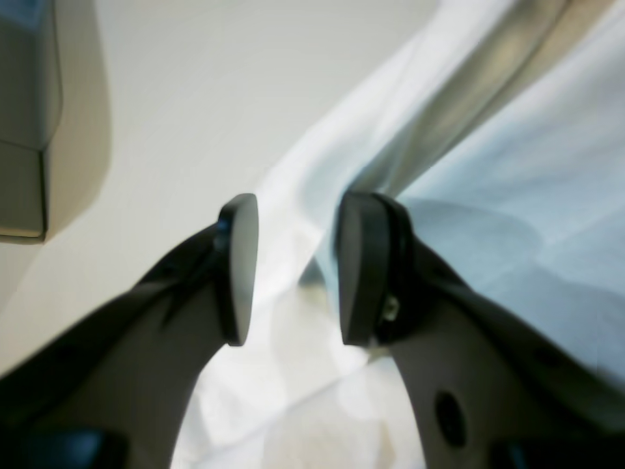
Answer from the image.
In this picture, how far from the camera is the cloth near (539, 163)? Estimated at 0.116 m.
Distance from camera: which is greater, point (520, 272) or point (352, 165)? Point (352, 165) is the more distant one.
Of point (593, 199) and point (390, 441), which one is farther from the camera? Probably point (390, 441).
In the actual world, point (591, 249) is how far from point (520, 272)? They're about 0.021 m apart.
